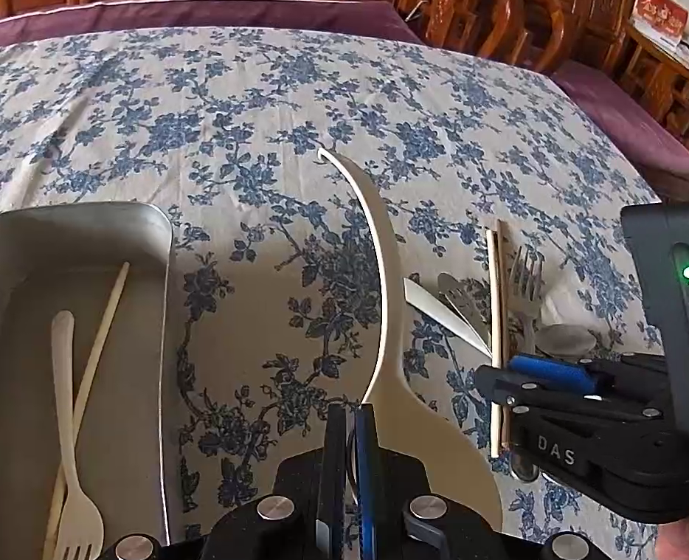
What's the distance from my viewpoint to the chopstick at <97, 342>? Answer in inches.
8.8 in

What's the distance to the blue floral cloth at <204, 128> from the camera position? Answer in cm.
37.4 cm

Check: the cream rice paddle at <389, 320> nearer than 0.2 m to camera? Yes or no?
yes

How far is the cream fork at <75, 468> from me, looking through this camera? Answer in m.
0.177 m

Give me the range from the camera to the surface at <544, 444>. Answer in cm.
16.2 cm

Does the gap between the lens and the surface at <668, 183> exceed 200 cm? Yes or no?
no

